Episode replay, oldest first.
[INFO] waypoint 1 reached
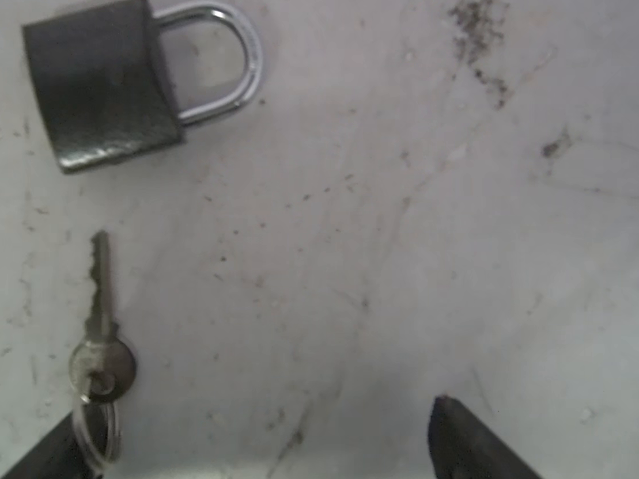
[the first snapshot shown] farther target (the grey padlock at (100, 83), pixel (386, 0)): Pixel (386, 0).
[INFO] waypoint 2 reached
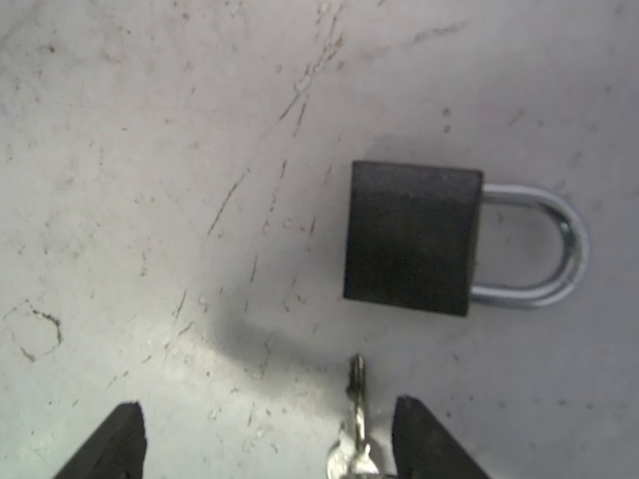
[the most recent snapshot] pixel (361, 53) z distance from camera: 9.7 cm.
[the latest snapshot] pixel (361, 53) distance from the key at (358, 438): 9.7 cm.
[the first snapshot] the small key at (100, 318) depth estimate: 9.4 cm.
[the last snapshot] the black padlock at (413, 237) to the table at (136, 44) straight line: 9.2 cm.
